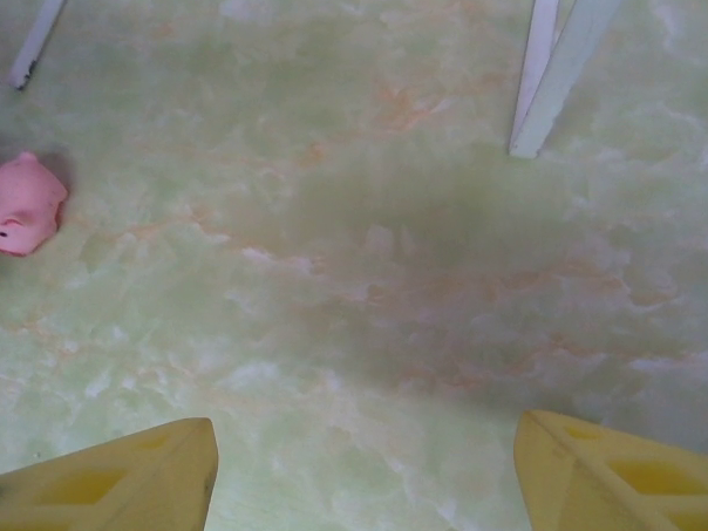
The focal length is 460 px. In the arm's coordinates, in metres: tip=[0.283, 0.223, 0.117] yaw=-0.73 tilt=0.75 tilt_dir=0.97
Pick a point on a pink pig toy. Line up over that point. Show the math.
Pink pig toy: at (19, 204)
Spot straight below the gripper: (394, 419)
Error right in the picture ≈ -0.168 m
Error up in the picture ≈ 0.096 m
Picture right, in the arm's axes = (cos(yaw), sin(yaw)) = (cos(-0.73), sin(-0.73)) = (0.745, -0.667)
Picture up, in the arm's axes = (-sin(yaw), cos(yaw)) = (0.667, 0.745)
Move = error right × picture right + error up × picture up = -0.168 × (0.745, -0.667) + 0.096 × (0.667, 0.745) = (-0.061, 0.184) m
Goal = tip + move = (0.283, 0.223) + (-0.061, 0.184) = (0.222, 0.407) m
Length of the move = √((-0.061)² + 0.184²) = 0.194 m
Lined up before moving (within 0.02 m)? 0.194 ≥ 0.02, so no
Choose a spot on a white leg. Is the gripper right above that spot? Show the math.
White leg: at (553, 68)
Spot straight below the gripper: (394, 419)
Error right in the picture ≈ 0.063 m
Error up in the picture ≈ 0.113 m
Picture right, in the arm's axes = (cos(yaw), sin(yaw)) = (cos(-0.73), sin(-0.73)) = (0.745, -0.667)
Picture up, in the arm's axes = (-sin(yaw), cos(yaw)) = (0.667, 0.745)
Move = error right × picture right + error up × picture up = 0.063 × (0.745, -0.667) + 0.113 × (0.667, 0.745) = (0.122, 0.042) m
Goal = tip + move = (0.283, 0.223) + (0.122, 0.042) = (0.405, 0.265) m
Length of the move = √(0.122² + 0.042²) = 0.129 m
Lined up (within 0.02 m)? 0.129 ≥ 0.02, so no
